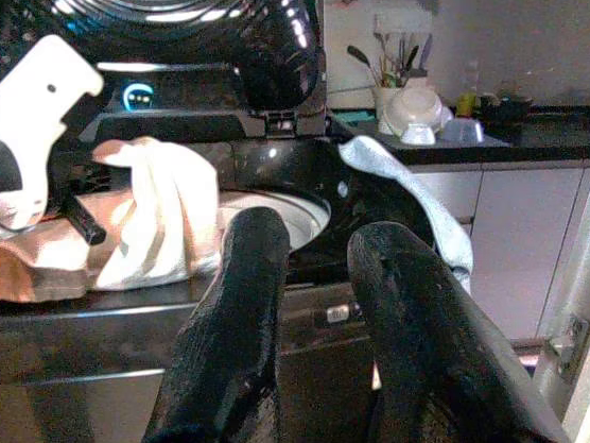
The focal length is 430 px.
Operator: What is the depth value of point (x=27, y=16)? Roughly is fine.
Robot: Along the camera's viewing axis, point (x=27, y=16) is 0.58 metres out.
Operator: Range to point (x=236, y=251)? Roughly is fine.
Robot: The distance between the lens and point (x=236, y=251) is 0.09 metres.
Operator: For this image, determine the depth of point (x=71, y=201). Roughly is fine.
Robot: Point (x=71, y=201) is at a depth of 0.30 metres.
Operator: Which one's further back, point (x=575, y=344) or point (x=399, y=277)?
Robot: For point (x=575, y=344) versus point (x=399, y=277), the deeper object is point (x=575, y=344).
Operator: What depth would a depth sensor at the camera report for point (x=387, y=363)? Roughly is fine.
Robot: By my estimate, point (x=387, y=363) is 0.07 metres from the camera.
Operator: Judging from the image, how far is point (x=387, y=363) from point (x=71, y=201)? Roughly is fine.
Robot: Measured point to point, point (x=387, y=363) and point (x=71, y=201) are 0.29 metres apart.
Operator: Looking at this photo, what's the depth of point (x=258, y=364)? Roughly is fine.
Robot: From where the picture was taken, point (x=258, y=364) is about 0.06 metres away.
